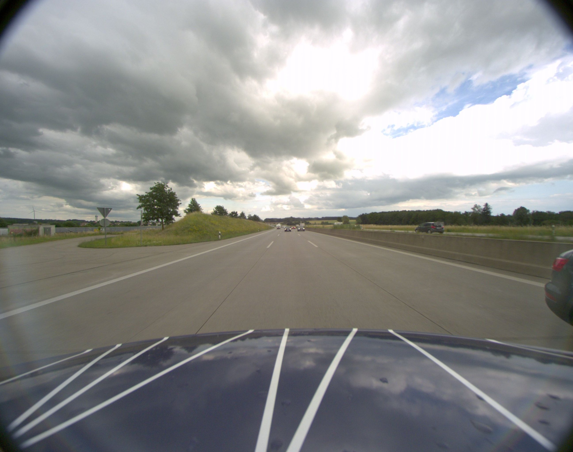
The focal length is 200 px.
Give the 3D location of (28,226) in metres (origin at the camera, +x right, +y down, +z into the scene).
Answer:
(-55.69, -0.35, 43.20)

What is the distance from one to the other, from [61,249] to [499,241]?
1127 inches

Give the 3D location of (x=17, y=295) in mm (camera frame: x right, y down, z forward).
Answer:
(-7354, 1831, 5473)

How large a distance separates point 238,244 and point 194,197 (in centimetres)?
5147

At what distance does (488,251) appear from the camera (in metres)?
3.03

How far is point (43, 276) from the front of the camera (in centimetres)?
766

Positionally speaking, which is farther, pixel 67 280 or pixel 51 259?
pixel 51 259

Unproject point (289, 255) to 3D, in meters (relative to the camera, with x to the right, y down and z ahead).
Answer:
(0.09, 1.50, 11.25)

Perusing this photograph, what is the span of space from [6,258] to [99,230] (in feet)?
137

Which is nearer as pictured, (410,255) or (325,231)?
(410,255)

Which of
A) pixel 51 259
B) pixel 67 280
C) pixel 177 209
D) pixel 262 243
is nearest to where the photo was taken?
pixel 67 280

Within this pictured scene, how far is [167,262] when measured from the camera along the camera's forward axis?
10191 millimetres

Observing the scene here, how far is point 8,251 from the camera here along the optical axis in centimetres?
1650

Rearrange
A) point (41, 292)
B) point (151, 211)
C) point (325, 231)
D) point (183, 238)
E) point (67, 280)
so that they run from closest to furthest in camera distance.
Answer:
point (41, 292), point (67, 280), point (183, 238), point (325, 231), point (151, 211)

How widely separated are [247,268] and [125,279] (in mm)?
4103

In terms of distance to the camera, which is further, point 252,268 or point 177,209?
point 177,209

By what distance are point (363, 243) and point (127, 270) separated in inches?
582

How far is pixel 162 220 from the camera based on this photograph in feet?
130

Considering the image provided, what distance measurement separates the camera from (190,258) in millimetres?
11057

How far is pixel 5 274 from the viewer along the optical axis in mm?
8294

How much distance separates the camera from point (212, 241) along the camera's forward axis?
2363 cm

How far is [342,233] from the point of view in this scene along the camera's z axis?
24214 millimetres

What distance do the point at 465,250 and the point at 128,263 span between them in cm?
1318
